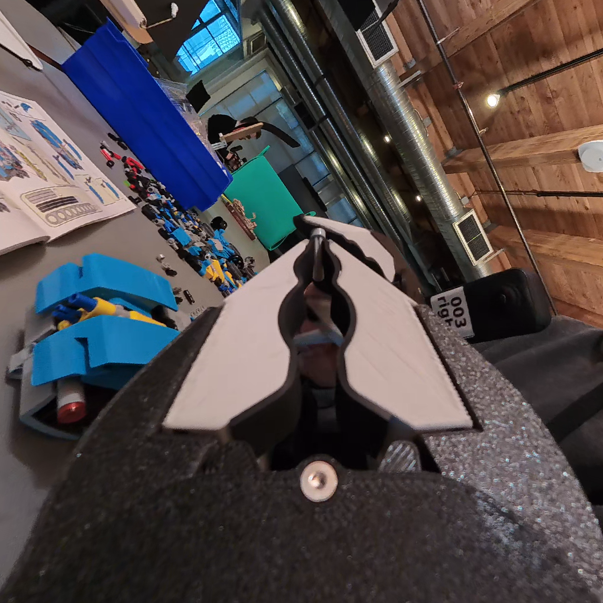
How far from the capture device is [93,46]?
0.467m

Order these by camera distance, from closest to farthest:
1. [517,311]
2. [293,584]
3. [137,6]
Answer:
[293,584] → [517,311] → [137,6]

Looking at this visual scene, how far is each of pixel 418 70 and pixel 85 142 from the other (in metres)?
4.044

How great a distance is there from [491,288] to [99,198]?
0.351 m

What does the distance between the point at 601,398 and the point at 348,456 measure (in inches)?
9.63

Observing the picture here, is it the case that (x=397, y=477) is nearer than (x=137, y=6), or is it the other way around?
(x=397, y=477)

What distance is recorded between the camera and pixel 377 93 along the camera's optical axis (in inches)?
134.32

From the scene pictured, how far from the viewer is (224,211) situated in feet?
3.783

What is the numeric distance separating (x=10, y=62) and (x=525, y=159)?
3.677 metres

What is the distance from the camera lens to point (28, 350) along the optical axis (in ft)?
0.472

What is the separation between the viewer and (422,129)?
3518 mm

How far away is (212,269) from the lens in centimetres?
49.1

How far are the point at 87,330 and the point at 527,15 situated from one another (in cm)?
374.3

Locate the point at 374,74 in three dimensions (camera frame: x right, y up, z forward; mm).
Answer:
(811, 2500, 3230)

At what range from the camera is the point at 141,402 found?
73mm

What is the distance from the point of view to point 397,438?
6.7cm

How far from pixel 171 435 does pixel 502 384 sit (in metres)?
0.070

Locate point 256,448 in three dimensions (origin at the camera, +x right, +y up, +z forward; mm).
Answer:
(-9, -31, 74)

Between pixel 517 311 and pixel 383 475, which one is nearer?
pixel 383 475

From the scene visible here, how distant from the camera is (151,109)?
50.6 cm

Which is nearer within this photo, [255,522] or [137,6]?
[255,522]

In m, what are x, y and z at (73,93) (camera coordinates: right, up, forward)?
(-0.322, 0.301, 0.457)

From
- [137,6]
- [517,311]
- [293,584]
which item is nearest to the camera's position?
[293,584]
